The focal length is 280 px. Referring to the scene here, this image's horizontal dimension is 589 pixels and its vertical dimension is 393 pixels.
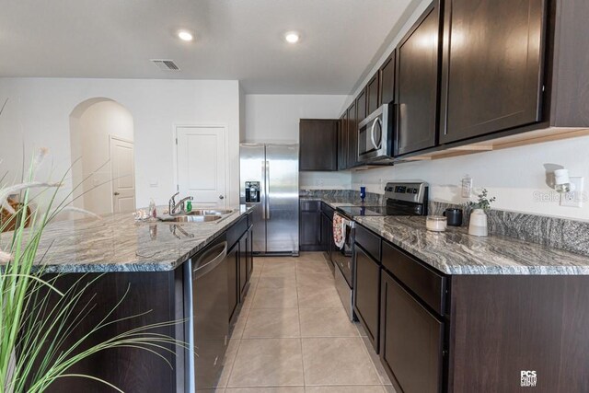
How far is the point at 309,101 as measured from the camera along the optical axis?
4781 millimetres

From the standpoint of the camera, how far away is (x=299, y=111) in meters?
4.77

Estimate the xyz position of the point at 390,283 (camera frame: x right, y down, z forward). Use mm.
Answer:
(518, 471, 1483)

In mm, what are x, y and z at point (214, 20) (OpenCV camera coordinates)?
(-737, -1627, 2547)

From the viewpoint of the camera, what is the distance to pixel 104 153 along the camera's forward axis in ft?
16.6

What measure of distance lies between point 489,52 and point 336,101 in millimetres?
3804

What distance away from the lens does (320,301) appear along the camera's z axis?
2668 millimetres

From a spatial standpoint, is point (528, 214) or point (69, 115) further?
point (69, 115)

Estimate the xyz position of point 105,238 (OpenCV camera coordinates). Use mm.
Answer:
(-920, 206, 1338)

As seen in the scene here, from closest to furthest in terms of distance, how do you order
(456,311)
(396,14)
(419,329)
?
(456,311), (419,329), (396,14)

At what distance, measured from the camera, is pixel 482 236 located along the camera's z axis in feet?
4.77

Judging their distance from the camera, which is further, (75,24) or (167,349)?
(75,24)

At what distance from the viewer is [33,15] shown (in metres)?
2.50

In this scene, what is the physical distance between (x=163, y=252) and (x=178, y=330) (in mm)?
302

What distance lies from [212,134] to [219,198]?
967 mm

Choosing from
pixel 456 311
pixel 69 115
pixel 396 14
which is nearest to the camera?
pixel 456 311

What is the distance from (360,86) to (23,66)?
4553 millimetres

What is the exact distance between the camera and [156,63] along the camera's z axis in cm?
348

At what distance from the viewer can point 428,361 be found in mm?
1091

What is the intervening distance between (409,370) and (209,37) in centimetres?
322

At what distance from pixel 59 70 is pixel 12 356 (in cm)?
449

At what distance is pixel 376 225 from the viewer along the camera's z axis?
1.79 meters

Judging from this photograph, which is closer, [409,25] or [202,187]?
[409,25]
